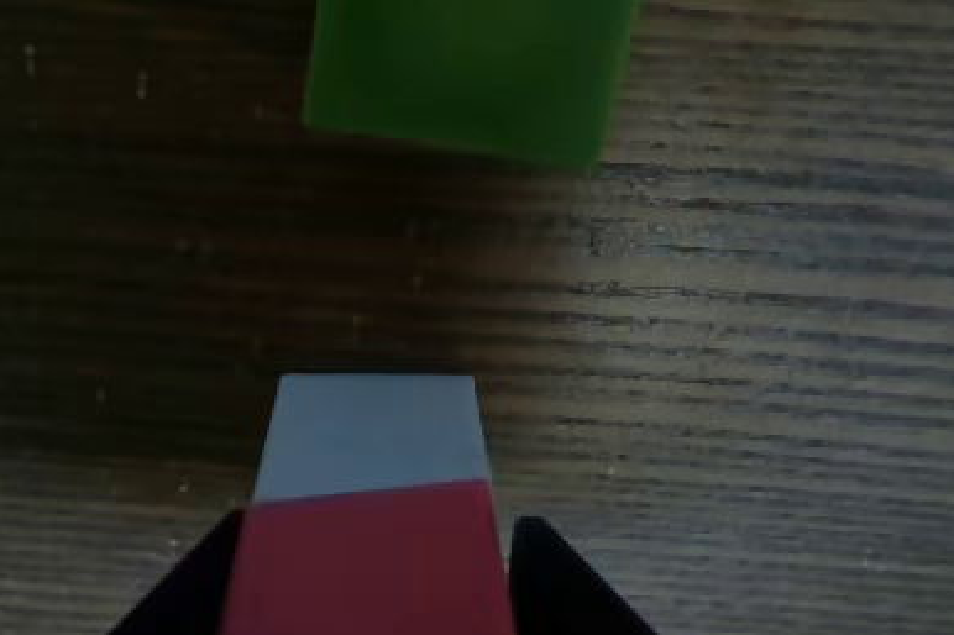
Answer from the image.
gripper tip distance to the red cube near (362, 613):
30 millimetres
